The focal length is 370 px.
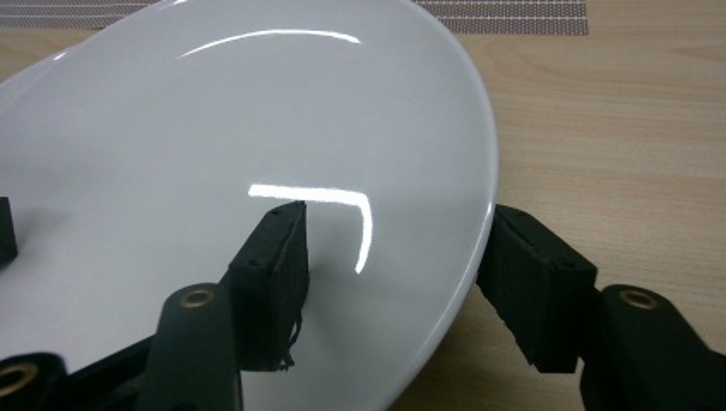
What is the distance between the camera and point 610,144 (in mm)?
149

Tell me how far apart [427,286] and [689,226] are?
109 millimetres

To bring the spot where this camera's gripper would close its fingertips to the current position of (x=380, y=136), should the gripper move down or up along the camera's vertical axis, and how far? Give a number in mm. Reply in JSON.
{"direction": "up", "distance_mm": 27}

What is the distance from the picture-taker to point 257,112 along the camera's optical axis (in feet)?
0.48

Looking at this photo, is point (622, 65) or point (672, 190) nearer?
point (672, 190)

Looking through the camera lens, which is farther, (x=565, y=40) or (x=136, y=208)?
(x=565, y=40)

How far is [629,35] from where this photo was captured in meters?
0.17

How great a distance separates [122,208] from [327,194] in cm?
8.1

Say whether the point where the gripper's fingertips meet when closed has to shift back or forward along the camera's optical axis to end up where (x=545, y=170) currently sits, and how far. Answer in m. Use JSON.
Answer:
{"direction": "forward", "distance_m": 0.035}

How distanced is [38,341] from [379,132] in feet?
0.38

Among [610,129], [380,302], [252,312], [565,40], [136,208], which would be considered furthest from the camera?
[565,40]

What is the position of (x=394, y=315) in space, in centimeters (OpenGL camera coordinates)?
(0.7, -2.5, -8.3)

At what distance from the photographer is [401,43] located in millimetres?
128

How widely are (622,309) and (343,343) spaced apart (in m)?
0.05

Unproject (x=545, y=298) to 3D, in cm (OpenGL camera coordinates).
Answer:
(3.4, -1.8, -7.0)

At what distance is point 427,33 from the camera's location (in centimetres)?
12.0

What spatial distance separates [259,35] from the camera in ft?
0.54

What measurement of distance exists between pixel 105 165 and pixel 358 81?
0.11m

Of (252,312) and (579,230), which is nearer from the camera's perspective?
(252,312)

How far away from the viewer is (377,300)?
8.6 cm

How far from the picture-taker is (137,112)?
0.532ft

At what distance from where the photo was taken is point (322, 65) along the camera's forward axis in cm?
14.4

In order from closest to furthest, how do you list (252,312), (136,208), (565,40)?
(252,312), (136,208), (565,40)

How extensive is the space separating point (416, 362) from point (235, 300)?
0.04m

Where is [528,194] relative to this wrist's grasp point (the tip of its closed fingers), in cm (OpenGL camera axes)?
(5.5, 1.1, -3.2)

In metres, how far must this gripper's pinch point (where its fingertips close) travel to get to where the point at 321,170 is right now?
0.03

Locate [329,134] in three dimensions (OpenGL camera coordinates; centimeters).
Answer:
(-1.1, 2.4, -12.4)
